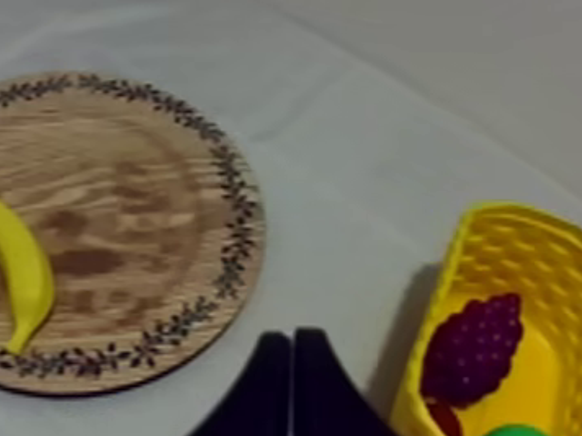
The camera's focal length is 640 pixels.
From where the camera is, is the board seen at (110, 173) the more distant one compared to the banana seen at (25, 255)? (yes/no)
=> yes
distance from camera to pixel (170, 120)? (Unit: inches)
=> 21.1
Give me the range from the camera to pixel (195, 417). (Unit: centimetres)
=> 39.0
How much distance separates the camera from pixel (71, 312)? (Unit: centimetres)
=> 40.9
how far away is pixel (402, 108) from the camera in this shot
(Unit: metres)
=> 0.640
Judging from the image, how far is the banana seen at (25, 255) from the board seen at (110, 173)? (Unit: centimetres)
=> 12.0
